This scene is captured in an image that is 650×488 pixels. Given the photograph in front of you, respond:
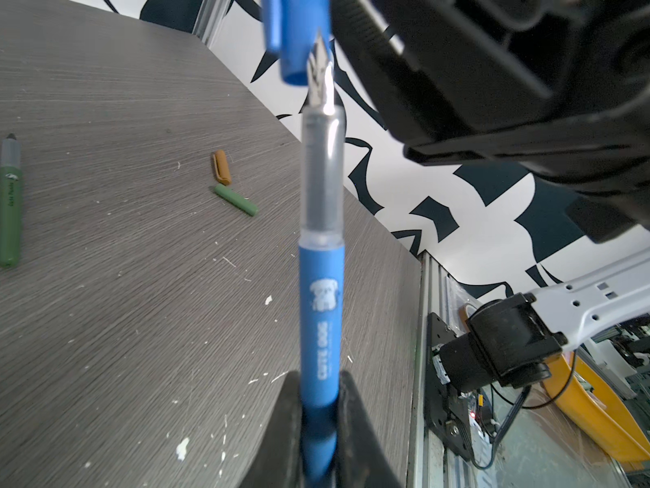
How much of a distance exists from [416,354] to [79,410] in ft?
1.276

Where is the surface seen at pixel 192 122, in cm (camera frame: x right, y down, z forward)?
(-20.1, -17.3, 39.9)

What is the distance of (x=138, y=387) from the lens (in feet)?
0.597

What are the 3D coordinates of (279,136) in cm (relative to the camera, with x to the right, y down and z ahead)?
(-9.9, -21.7, 57.3)

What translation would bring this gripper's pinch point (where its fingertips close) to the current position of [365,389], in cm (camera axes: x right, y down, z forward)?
(4.9, 10.5, 21.6)

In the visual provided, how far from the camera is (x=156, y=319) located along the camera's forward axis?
212mm

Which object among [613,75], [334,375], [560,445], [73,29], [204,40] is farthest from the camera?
[204,40]

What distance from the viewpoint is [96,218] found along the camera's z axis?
0.741 feet

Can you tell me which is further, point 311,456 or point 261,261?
point 261,261

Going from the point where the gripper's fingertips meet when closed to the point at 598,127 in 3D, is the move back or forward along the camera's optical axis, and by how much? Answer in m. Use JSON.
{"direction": "back", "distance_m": 0.042}

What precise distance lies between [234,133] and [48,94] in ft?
0.770

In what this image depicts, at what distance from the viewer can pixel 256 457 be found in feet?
0.204

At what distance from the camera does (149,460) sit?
6.52 inches

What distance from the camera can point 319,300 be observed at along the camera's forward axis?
2.50 inches

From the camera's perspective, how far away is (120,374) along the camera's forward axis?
180 mm

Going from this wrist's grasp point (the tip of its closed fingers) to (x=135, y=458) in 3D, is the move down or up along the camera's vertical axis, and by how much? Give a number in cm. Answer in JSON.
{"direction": "down", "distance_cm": 7.3}

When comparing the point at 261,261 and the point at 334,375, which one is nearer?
the point at 334,375

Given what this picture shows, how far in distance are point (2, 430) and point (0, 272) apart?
90 mm

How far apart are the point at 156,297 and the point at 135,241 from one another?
0.056 m

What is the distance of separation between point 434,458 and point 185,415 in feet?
0.909

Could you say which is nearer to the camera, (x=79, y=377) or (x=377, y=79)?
(x=377, y=79)

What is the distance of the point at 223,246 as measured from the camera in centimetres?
29.9

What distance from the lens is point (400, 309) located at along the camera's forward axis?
1.521 ft

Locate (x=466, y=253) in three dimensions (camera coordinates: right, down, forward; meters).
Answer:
(0.335, 0.019, 0.662)

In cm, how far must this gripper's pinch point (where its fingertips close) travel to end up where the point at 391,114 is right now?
9.2

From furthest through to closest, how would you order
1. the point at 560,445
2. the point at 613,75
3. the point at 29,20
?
the point at 560,445 → the point at 29,20 → the point at 613,75

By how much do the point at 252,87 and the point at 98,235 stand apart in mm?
571
